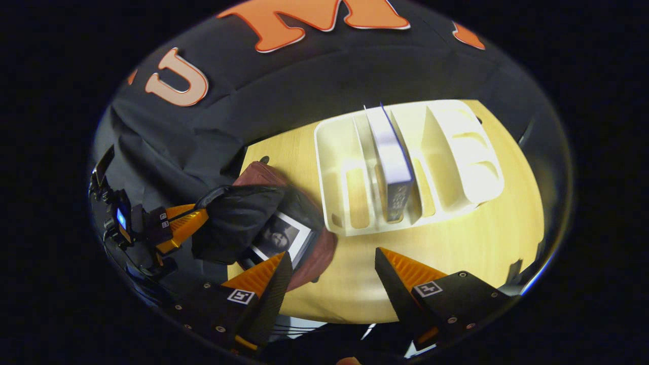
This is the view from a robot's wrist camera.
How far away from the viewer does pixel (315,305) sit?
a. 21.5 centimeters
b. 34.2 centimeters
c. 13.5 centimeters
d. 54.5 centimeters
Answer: b.
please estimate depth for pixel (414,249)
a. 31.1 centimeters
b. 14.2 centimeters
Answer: a.
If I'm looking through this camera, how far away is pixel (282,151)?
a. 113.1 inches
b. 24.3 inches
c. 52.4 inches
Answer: b.
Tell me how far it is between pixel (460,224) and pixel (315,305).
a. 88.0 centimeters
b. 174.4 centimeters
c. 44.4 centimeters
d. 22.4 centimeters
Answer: c.
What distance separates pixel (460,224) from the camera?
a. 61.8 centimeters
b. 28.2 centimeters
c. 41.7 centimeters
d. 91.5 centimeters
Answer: b.
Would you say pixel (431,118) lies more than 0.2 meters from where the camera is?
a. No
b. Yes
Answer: b.
